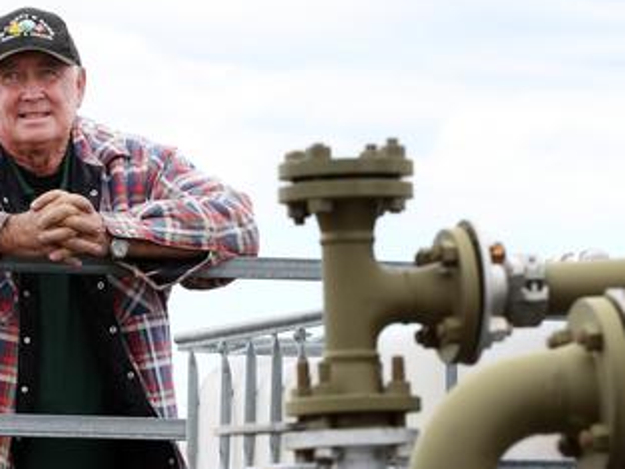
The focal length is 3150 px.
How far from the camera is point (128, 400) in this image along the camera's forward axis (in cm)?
994

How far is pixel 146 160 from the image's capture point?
399 inches

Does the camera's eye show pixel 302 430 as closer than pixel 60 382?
Yes

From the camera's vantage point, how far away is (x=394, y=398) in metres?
6.60

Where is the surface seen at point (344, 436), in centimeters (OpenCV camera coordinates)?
(7, 42, 653)

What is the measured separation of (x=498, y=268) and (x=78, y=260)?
303 centimetres

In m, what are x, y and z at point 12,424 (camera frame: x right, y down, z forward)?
(-0.90, 0.57, 9.46)

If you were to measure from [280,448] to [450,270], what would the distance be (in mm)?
2652

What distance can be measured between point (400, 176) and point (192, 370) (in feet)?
12.1

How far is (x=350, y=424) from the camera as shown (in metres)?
6.60

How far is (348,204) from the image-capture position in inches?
263

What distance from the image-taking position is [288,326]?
953cm

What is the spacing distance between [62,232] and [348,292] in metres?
2.97

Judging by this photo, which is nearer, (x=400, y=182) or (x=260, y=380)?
(x=400, y=182)

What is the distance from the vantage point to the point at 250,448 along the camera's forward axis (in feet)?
30.5

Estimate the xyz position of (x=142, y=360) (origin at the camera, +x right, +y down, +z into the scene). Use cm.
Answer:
(-54, 40, 1001)

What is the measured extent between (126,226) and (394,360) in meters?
3.12

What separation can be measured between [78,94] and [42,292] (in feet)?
2.15

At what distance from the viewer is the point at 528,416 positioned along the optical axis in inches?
235

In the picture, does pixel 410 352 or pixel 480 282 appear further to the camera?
pixel 410 352

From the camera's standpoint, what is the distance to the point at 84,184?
1010 cm
